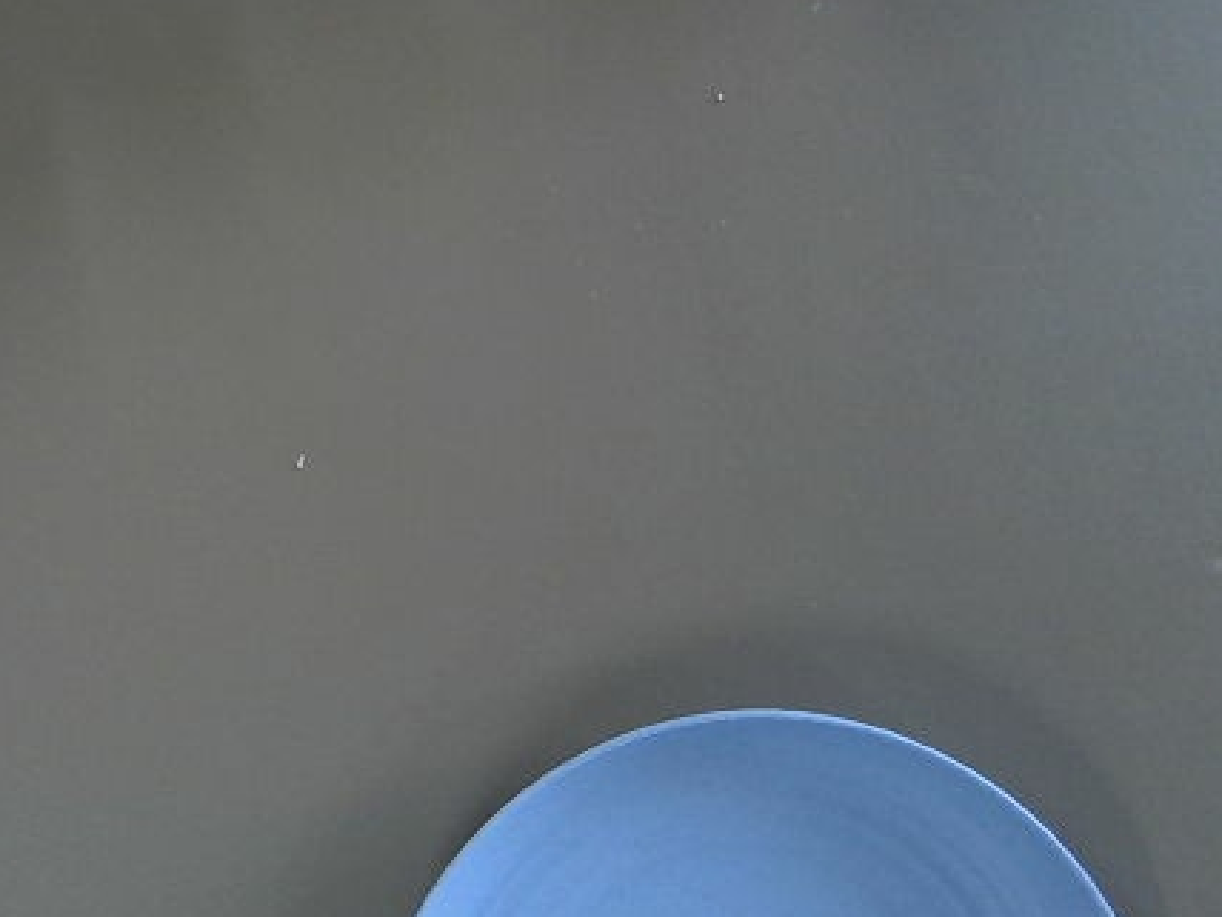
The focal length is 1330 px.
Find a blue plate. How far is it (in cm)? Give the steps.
Location: (743, 864)
Opposite edges: (449, 865), (1080, 865)
Span in pixels = 1080 - 449 = 631 px
Real span ~ 17.8 cm
Distance from the camera = focal length * real span / span in pixels = 1330 * 17.8 / 631 = 37.5 cm
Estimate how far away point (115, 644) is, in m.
0.403
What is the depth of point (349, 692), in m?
0.402
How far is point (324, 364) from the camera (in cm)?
40.9
